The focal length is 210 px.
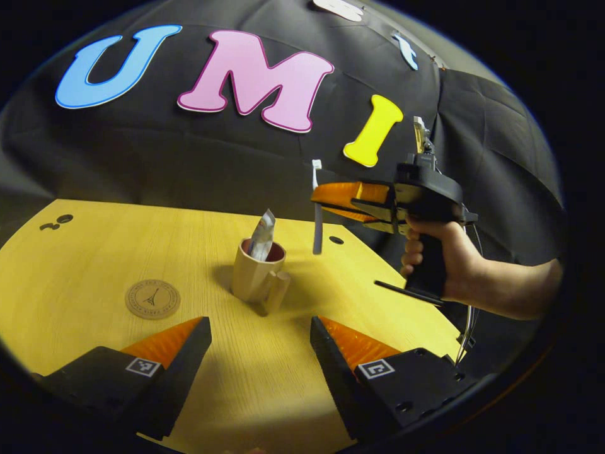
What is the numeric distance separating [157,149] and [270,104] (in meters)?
0.314

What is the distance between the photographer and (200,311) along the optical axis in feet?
0.806

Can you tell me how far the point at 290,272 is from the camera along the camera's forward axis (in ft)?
1.427

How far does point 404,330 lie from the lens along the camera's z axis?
1.012 ft

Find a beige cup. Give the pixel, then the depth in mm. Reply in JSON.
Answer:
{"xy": [258, 277], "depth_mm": 281}

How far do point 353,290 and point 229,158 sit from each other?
47.6 cm

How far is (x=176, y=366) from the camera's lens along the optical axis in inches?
2.47

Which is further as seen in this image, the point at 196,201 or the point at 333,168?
the point at 333,168

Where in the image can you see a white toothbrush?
(317, 214)

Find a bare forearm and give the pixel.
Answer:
[509,287]

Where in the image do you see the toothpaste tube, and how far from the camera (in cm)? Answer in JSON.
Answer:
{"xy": [262, 236], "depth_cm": 28.1}

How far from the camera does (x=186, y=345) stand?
0.085 metres

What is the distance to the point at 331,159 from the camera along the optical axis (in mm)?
593

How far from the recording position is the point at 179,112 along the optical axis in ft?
1.095

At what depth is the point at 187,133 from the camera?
379 millimetres

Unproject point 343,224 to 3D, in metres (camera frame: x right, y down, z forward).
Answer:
(0.168, -0.011, 0.818)

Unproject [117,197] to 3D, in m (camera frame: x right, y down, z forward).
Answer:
(-0.520, -0.105, 0.390)

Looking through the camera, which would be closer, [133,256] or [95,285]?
[95,285]

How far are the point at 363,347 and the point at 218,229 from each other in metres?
0.467

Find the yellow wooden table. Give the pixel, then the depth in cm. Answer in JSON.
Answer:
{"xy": [99, 252], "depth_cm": 23.7}

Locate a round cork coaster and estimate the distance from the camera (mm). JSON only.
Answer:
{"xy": [152, 299], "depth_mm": 221}

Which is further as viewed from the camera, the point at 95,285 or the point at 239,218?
the point at 239,218

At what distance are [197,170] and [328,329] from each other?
0.510 metres
